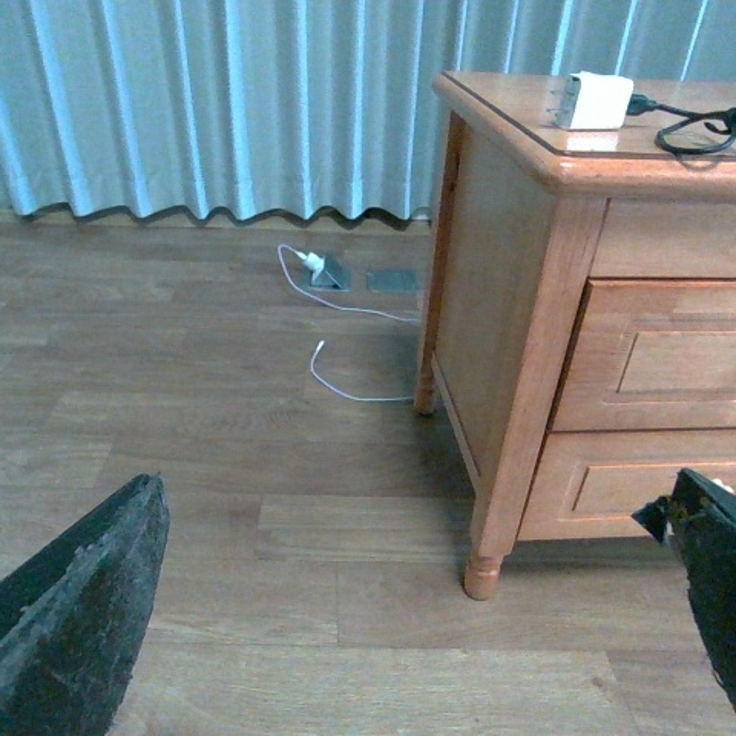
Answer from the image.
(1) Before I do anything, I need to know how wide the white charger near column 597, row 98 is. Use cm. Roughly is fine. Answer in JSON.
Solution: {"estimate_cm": 5}
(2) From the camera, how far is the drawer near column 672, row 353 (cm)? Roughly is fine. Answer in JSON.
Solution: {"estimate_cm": 51}
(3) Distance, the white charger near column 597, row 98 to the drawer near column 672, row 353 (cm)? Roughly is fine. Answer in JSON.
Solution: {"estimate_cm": 21}
